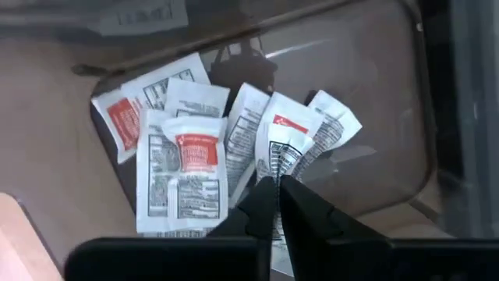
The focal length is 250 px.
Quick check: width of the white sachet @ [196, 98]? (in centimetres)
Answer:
1.5 centimetres
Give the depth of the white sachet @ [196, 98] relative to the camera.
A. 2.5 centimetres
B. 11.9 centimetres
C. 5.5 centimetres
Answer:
B
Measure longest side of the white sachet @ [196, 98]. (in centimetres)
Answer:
2.7 centimetres
